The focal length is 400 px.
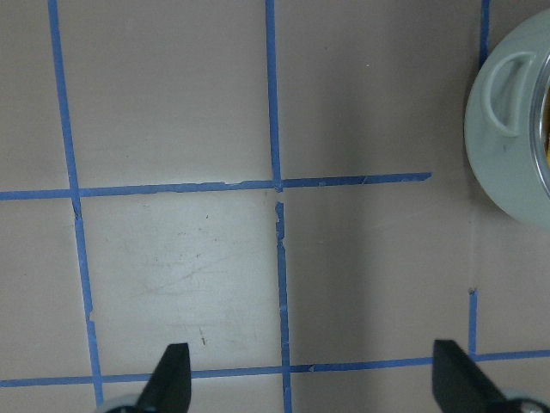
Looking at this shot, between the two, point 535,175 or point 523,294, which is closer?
point 535,175

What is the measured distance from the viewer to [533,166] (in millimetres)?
350

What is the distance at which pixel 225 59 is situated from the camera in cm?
45.2

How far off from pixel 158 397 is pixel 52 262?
0.443 m

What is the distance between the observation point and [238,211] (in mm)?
480

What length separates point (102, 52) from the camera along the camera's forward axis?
1.470 ft

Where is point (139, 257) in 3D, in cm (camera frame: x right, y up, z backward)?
(-16.8, -6.0, -48.5)

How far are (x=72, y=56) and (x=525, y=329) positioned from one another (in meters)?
0.644

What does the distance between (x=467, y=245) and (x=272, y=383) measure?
11.85 inches

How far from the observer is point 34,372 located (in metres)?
0.506

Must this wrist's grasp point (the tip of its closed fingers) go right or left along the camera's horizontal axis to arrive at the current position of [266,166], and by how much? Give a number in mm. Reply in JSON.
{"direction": "left", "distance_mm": 25}

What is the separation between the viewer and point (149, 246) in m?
0.484

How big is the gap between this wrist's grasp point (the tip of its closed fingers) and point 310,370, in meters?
0.386

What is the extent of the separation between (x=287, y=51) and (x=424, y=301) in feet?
1.139

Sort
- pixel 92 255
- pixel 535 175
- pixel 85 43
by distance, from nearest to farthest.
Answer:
pixel 535 175
pixel 85 43
pixel 92 255

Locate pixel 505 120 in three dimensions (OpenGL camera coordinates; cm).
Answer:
(20.8, 7.9, -36.1)

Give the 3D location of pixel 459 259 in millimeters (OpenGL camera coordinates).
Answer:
(226, -64, -495)

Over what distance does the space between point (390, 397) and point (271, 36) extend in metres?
0.474

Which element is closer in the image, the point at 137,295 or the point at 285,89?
the point at 285,89

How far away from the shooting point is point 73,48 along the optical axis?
0.447 metres

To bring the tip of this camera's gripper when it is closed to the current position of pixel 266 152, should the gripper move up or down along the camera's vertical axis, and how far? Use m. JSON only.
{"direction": "up", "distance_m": 0.123}

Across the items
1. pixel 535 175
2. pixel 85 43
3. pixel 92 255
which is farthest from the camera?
pixel 92 255

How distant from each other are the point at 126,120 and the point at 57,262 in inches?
7.64

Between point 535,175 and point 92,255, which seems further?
point 92,255

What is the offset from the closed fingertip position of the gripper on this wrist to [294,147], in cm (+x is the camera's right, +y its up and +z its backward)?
(0.8, 12.9, -30.9)

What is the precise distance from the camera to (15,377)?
0.506 m

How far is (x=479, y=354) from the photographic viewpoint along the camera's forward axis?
51.6 cm
